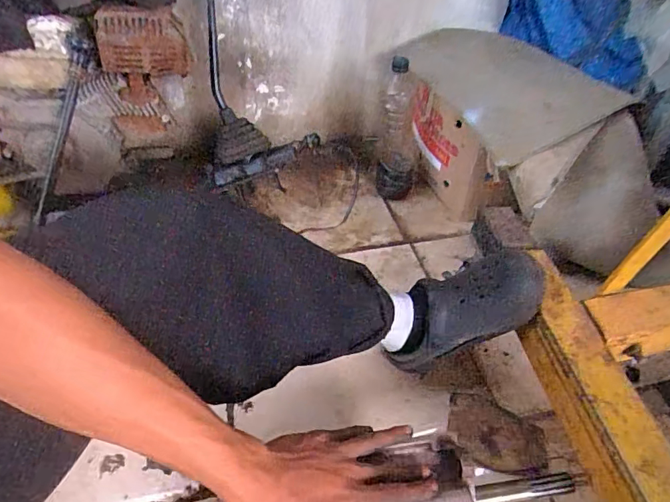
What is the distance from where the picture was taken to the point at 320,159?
1123mm

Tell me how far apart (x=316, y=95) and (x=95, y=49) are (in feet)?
1.812

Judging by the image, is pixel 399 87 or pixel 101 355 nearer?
pixel 101 355

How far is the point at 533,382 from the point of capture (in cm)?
72.6

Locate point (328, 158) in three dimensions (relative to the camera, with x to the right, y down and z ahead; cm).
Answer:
(-1.6, -22.9, 112.4)

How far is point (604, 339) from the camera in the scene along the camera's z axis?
60.9cm

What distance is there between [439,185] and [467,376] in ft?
1.509

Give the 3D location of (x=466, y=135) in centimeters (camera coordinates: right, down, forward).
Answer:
(26.2, -23.2, 90.7)

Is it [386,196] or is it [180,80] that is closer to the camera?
[180,80]

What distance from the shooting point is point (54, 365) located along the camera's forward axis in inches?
10.42

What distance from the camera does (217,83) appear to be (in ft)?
3.034

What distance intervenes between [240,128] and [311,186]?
0.762 feet

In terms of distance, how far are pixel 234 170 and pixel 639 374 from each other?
82.3 centimetres

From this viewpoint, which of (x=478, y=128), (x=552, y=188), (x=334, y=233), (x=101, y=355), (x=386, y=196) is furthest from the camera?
(x=386, y=196)

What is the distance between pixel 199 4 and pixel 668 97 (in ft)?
3.335

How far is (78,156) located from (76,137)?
0.110ft

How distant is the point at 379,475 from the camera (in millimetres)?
402

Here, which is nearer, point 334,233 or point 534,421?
point 534,421

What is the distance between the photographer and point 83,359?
271mm

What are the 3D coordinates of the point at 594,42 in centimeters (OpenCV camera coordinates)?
(57.7, -46.4, 101.1)

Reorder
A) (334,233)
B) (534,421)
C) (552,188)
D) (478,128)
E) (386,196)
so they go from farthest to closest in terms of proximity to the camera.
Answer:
(386,196)
(334,233)
(478,128)
(552,188)
(534,421)

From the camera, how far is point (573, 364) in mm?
575

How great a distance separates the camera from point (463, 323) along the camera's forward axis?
2.144ft
